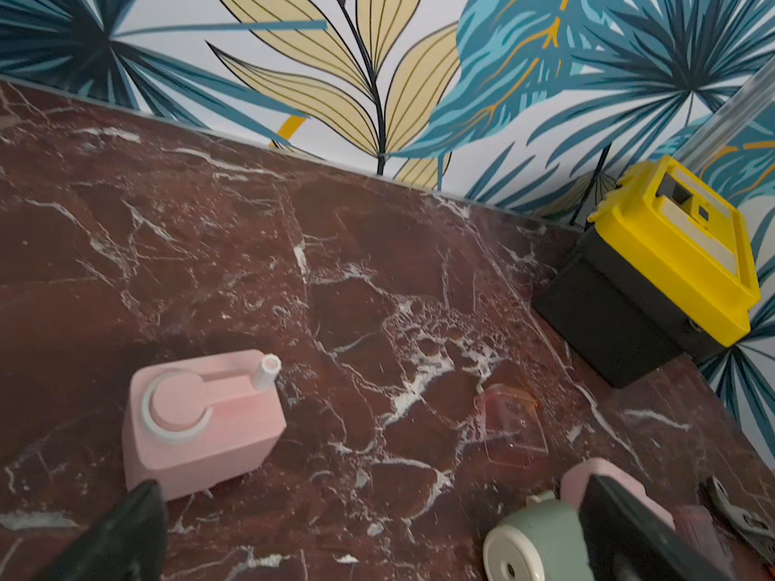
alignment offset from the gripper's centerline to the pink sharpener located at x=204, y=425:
left 9 cm and down 9 cm
